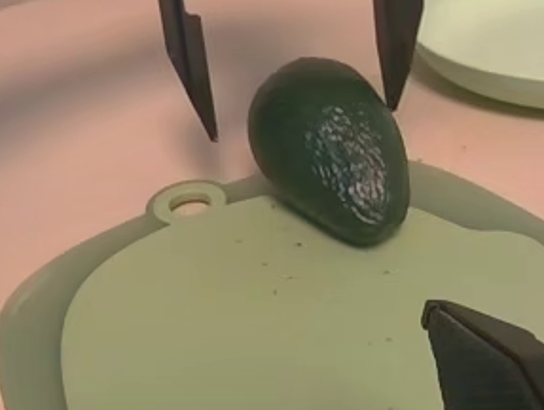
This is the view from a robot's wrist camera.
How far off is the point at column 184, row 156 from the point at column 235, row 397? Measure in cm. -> 18.5cm
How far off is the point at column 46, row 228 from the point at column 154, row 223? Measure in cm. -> 5.6cm
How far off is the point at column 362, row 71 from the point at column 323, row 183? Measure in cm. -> 17.6cm
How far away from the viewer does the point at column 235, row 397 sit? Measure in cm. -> 25.2cm
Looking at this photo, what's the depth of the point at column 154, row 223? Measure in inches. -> 13.9in
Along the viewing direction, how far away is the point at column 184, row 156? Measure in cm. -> 40.8cm
